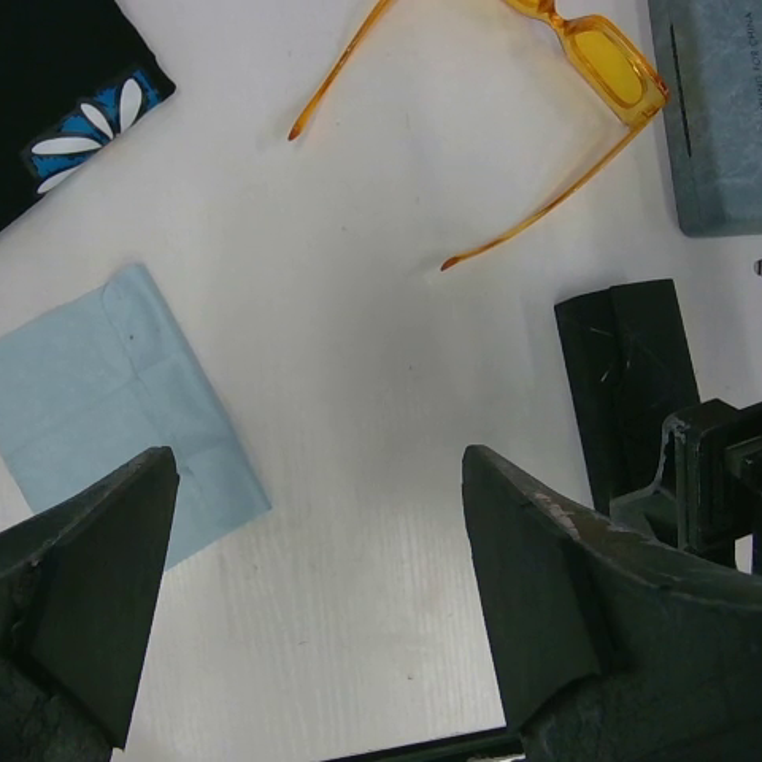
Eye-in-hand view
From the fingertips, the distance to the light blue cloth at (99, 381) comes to 18.9 centimeters.
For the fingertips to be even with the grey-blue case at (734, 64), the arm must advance 25.5 centimeters.
